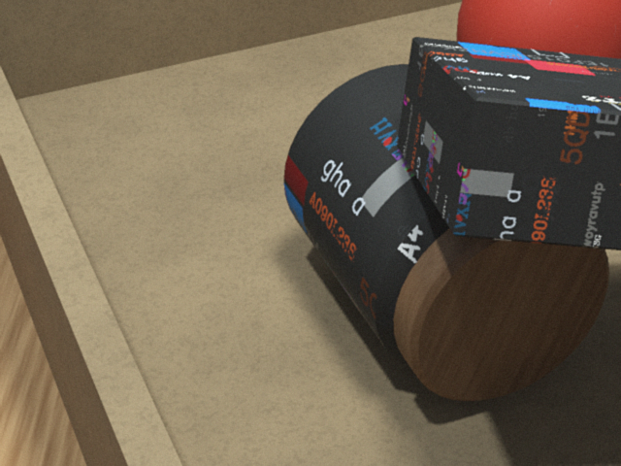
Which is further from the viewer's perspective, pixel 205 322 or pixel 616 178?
pixel 205 322

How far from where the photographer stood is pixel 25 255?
0.416m

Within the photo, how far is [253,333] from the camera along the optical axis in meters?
0.445

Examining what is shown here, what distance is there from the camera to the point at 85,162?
0.533 metres

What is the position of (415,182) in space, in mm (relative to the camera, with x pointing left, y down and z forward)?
(-32, -16, 391)

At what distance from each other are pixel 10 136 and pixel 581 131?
0.639ft

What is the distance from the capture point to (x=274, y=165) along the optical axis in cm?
52.8

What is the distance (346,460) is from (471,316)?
61mm

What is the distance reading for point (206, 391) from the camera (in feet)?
1.386

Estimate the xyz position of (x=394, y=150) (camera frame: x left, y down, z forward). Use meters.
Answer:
(-0.027, -0.026, 0.404)

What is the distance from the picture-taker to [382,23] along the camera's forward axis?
62.6 cm

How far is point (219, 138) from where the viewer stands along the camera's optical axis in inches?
21.49

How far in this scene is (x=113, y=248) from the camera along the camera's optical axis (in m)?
0.486

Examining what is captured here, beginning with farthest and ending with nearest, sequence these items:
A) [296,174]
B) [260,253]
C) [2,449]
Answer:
[260,253], [296,174], [2,449]

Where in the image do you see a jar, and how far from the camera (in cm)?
(424, 272), 37.6 cm

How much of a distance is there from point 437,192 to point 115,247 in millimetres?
182

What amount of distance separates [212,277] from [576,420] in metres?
0.144

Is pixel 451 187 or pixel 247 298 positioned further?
pixel 247 298
